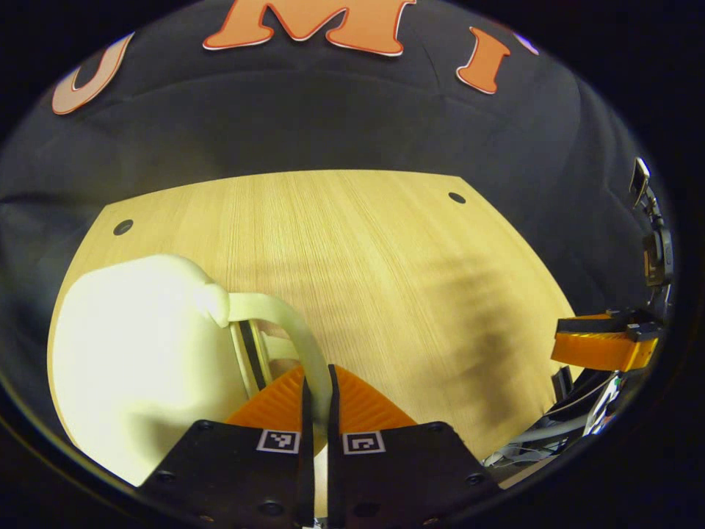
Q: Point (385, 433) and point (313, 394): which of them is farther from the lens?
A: point (313, 394)
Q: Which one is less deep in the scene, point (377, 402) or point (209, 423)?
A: point (209, 423)
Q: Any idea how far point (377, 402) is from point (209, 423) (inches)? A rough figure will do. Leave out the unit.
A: 3
